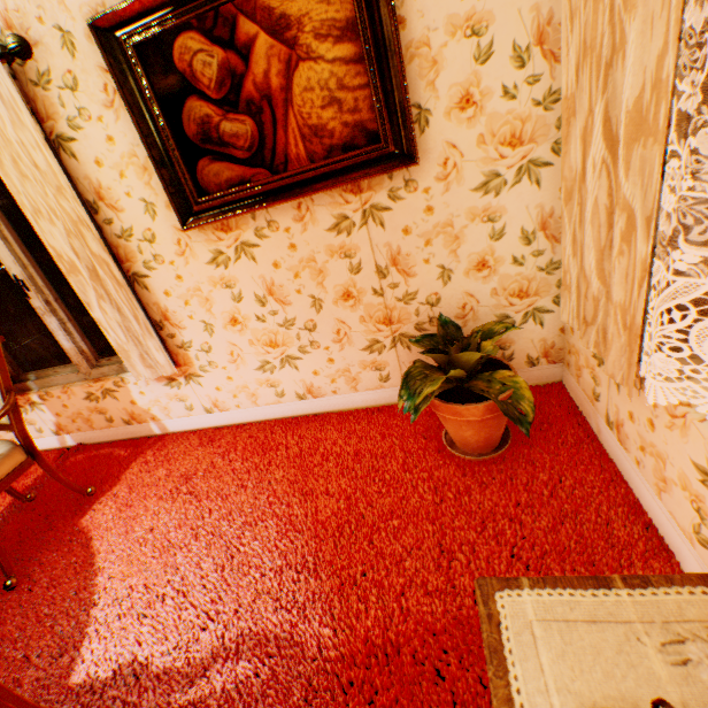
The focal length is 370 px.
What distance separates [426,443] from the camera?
2265mm

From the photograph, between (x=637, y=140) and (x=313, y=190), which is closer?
(x=637, y=140)

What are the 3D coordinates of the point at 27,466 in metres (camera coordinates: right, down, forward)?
(-2.03, 0.70, 2.25)

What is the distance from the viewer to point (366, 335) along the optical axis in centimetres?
245

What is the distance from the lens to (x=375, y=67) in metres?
1.71

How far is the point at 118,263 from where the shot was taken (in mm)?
2471

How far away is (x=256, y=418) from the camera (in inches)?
115

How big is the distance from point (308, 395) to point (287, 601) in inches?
54.4

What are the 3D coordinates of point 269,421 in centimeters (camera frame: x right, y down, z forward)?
(-67, 53, 291)

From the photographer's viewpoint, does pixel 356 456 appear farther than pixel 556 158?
Yes

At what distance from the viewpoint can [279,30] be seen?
170 centimetres

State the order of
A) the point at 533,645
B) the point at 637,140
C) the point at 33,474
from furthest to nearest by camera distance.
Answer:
the point at 33,474, the point at 637,140, the point at 533,645

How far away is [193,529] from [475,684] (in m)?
1.65

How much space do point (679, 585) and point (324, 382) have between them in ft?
6.86

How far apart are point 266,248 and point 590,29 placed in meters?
1.71

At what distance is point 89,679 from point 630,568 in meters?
2.27

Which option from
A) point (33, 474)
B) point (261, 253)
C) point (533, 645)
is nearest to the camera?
point (533, 645)

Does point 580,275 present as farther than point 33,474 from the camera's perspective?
No

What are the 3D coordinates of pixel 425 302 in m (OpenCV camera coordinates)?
(0.44, -0.32, 2.29)

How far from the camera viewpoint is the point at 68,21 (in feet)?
5.88

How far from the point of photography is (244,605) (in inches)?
65.3

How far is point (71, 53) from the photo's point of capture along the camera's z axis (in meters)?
1.86

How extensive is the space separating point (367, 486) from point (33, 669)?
5.70ft
